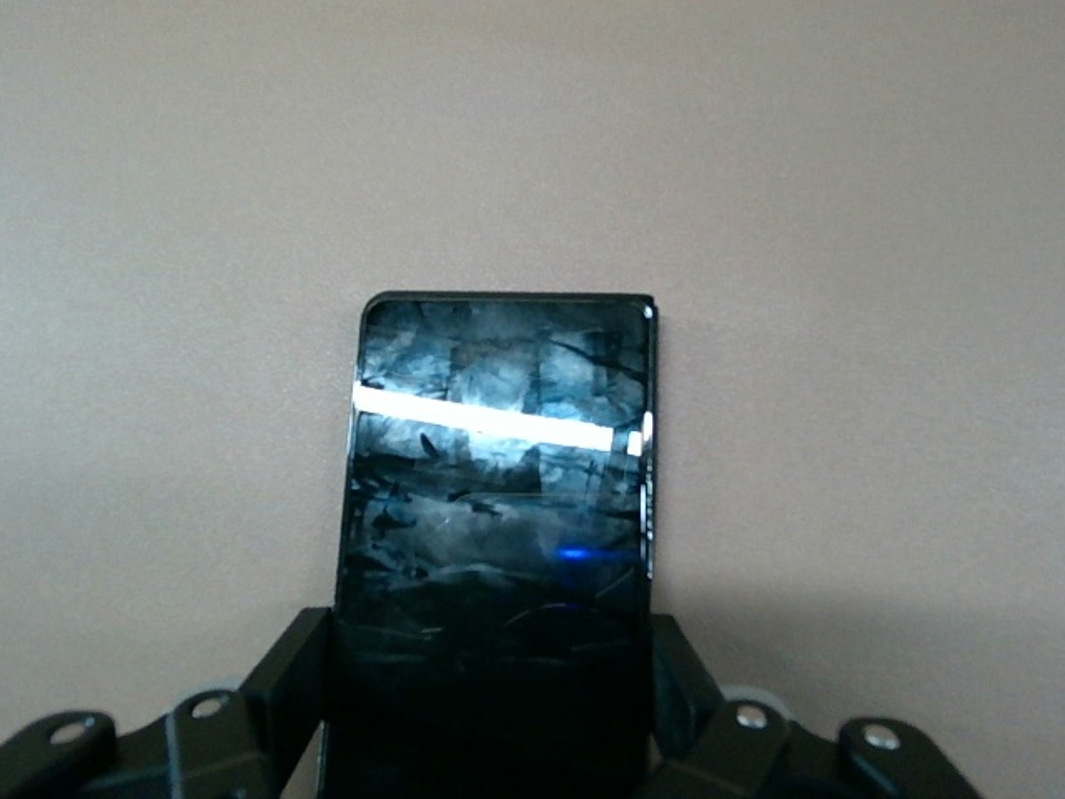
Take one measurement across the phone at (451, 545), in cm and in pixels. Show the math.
Real size ≈ 7.3 cm
Opposite edges: (342, 544), (652, 549)
Size in the image = √((652 - 342)² + (549 - 544)²) = 310 px
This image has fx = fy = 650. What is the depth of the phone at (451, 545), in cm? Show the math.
Distance from the camera = focal length × real size / size in the image = 650 × 7.3 / 310 = 15.3 cm
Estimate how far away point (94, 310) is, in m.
0.178
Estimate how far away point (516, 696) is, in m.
0.144
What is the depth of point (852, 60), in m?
0.169
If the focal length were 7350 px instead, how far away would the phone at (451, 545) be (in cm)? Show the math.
Distance from the camera = focal length × real size / size in the image = 7350 × 7.3 / 310 = 173.1 cm
